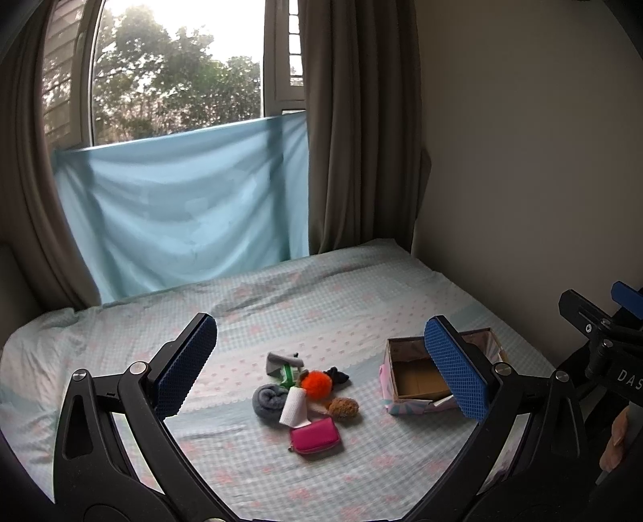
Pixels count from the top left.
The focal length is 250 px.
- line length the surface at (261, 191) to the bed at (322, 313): 25.1 in.
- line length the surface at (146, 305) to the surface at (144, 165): 23.2 in.
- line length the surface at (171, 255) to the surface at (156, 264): 3.6 in.
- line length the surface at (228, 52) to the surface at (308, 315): 45.7 in.
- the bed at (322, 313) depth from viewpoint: 31.7 in.
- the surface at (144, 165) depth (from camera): 32.1 in.
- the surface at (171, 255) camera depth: 39.9 in.
